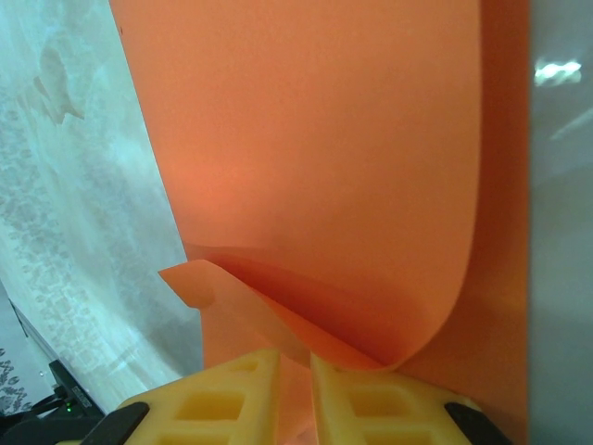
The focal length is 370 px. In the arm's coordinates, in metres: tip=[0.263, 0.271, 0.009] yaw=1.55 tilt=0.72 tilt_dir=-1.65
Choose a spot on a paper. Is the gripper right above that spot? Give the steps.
Paper: pixel (324, 139)
Spot straight below the gripper: (299, 364)
Offset right in the image: about 0.008 m
Offset up in the image: about 0.058 m
Image right, in the arm's axes = (cos(yaw), sin(yaw)) = (cos(1.55), sin(1.55)) = (0.021, 1.000)
Image up, in the arm's axes = (-sin(yaw), cos(yaw)) = (-1.000, 0.021)
Move = offset right * image right + offset up * image up = 0.008 * (0.021, 1.000) + 0.058 * (-1.000, 0.021) = (-0.058, 0.009) m
New position = tip + move = (0.263, 0.271) + (-0.058, 0.009) = (0.205, 0.280) m
Distance to move = sqrt((-0.058)^2 + 0.009^2) = 0.059 m
Lined up (within 0.02 m)? 0.059 >= 0.02, so no
